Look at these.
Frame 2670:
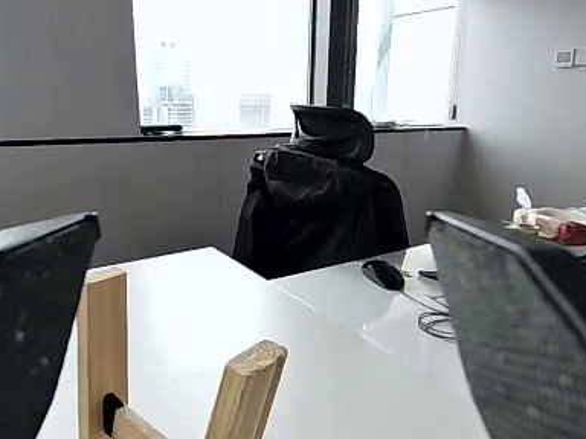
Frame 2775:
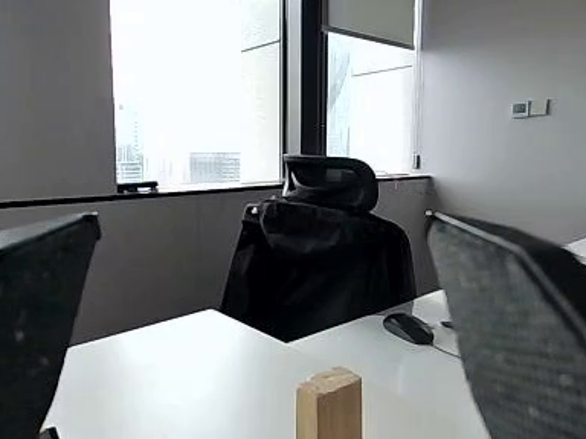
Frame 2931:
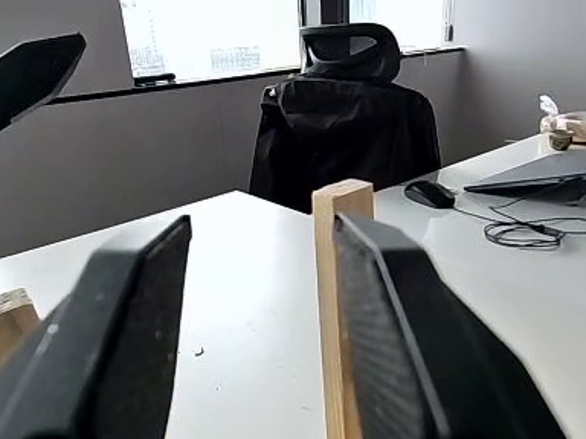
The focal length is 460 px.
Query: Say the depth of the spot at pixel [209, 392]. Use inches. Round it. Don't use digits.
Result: Eighteen inches
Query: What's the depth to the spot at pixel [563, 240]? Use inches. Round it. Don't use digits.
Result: Twenty-eight inches
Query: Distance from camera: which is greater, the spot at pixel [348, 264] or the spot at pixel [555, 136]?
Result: The spot at pixel [555, 136]
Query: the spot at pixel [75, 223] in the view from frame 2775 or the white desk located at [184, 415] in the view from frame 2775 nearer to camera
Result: The spot at pixel [75, 223] in the view from frame 2775
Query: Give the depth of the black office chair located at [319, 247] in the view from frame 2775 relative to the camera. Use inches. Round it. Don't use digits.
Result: Forty-one inches
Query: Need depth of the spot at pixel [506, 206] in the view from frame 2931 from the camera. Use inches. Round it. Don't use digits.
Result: Thirty-four inches
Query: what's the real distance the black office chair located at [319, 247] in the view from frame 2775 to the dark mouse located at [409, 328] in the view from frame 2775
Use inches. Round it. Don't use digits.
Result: Ten inches
